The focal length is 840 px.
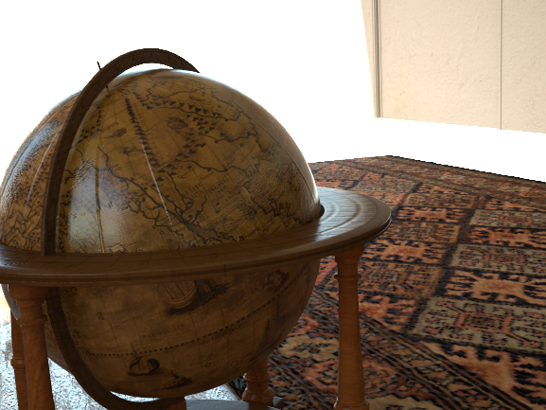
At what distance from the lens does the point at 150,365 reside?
2.01 meters

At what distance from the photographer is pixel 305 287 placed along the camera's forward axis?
7.15 ft

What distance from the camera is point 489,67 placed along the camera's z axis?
15.4m

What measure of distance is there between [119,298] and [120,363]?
197mm

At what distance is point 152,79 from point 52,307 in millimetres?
629

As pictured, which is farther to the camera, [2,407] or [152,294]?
[2,407]

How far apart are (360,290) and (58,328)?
10.7ft

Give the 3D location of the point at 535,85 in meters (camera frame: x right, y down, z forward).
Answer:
(4.30, -1.95, 14.11)

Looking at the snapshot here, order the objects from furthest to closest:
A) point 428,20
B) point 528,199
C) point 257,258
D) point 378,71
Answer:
point 378,71, point 428,20, point 528,199, point 257,258

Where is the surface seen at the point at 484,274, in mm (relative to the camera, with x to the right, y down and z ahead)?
(1309, 432, 5276)

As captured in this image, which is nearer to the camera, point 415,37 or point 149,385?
point 149,385

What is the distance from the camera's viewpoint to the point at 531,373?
3.60 meters

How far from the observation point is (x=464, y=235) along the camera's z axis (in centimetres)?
642

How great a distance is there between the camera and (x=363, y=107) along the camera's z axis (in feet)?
65.8

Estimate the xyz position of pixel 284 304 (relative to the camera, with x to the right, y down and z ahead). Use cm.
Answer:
(3, 25, 210)

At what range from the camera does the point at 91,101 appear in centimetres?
203

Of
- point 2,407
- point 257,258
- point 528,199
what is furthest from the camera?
point 528,199

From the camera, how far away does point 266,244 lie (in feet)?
6.21

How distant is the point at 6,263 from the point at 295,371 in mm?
2122

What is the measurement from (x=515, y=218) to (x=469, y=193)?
1.34 meters

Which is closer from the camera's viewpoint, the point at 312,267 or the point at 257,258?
the point at 257,258

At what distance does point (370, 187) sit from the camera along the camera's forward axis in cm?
896

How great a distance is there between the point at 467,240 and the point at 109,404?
4.50 metres
